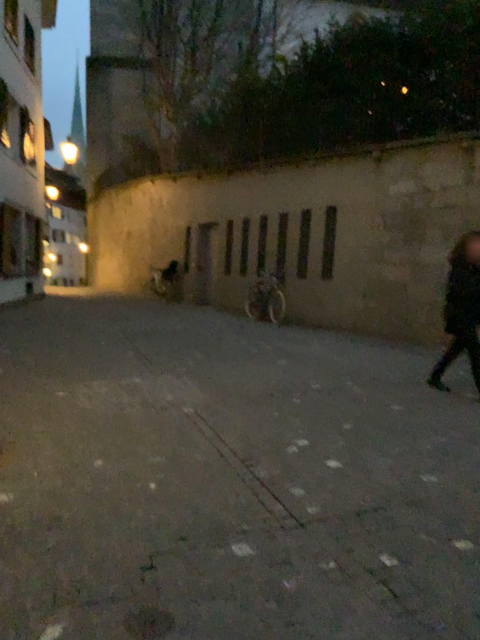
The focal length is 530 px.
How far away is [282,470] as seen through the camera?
351cm

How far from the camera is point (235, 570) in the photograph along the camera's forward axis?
93.3 inches

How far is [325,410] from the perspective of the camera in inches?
188

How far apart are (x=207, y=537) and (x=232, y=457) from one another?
107cm

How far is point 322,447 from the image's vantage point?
3.91 meters

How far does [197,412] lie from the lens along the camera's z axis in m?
4.67

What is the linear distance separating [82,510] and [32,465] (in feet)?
2.49

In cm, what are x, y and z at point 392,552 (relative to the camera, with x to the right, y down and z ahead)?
(74, 115, 257)

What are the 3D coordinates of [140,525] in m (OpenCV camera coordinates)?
(-0.51, 1.08, 2.73)

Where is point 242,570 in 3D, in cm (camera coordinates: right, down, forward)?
(2, 114, 238)

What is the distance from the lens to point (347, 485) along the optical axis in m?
3.30

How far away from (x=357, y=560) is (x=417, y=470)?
1.21 m

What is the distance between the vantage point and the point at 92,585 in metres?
2.20

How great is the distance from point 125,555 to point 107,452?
1.31 meters

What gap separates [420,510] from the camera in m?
2.99

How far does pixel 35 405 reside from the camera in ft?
15.5
